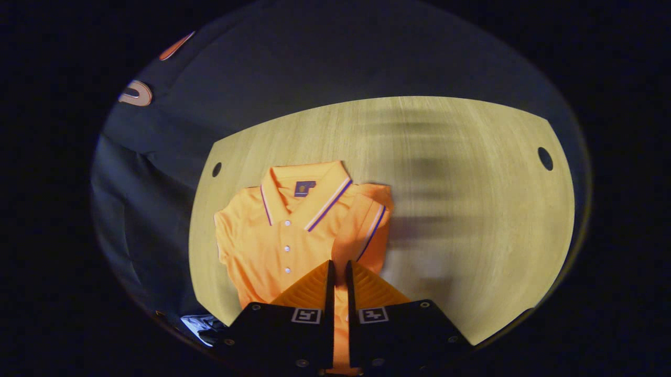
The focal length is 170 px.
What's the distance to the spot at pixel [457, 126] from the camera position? 7.9in
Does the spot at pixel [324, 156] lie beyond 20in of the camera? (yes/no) no
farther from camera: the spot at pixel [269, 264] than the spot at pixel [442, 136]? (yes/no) yes
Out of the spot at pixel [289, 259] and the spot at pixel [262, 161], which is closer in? the spot at pixel [289, 259]
